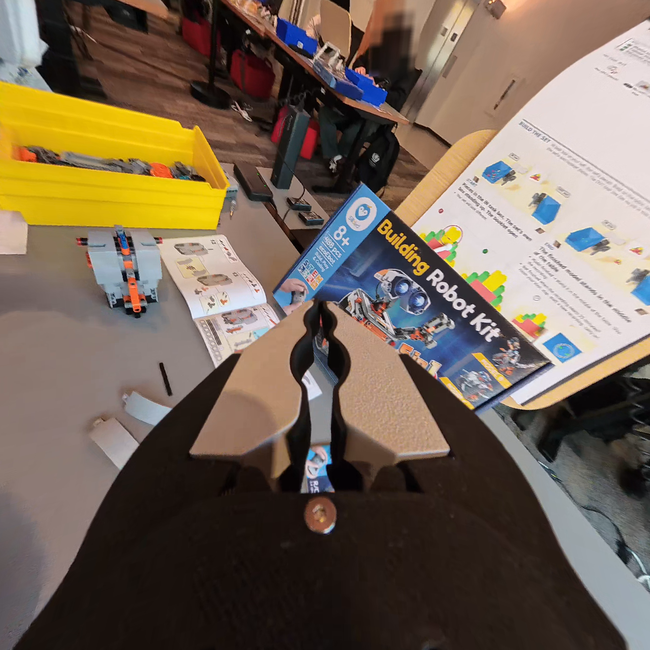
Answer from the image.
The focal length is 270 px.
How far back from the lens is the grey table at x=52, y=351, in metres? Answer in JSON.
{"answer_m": 0.312}
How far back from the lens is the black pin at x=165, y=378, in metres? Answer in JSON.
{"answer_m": 0.339}
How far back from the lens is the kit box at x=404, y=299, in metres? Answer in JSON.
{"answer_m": 0.351}
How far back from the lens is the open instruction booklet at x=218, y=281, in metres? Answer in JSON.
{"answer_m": 0.451}
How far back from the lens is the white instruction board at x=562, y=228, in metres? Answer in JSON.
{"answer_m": 0.321}
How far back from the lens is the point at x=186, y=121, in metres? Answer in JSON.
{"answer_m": 2.240}
